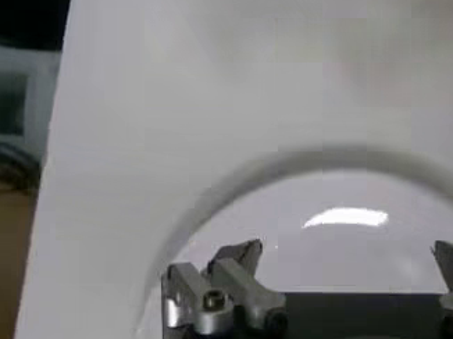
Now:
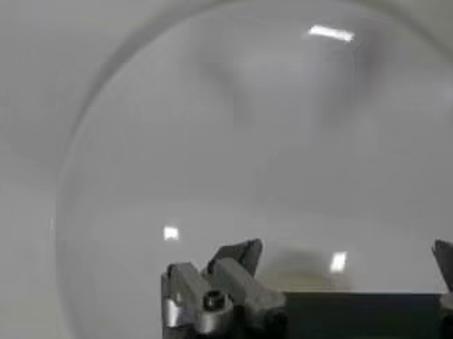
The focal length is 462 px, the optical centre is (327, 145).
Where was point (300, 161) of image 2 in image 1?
hidden
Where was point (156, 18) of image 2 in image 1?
[205, 196]
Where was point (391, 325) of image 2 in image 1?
on the gripper
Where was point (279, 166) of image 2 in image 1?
hidden
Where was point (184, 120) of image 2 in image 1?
hidden
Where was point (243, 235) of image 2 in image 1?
out of view
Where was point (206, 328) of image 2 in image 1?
on the gripper
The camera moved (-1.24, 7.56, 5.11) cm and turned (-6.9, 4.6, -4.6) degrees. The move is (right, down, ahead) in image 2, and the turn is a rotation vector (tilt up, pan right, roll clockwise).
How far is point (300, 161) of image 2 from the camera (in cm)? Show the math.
Same point in image 1: hidden, so can't triangulate
Estimated depth ≈ 33.3 cm
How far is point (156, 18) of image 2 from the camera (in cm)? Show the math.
Same point in image 1: (205, 196)
Lens distortion: small
Without the rotation = (205, 196) rotated by (6.9, -4.6, 4.6) degrees = (164, 129)
Parallax in y = 129 - 18 = 111 px
Pixels from centre = 129 - 145 = -16 px
Depth = (focal length * move down - pixels from centre * move ahead) / parallax = (462 * 7.56 - (-16) * 5.11) / 111 = (3492.72 - (-81.76)) / 111 = 3574.48 / 111 = 32.2 cm
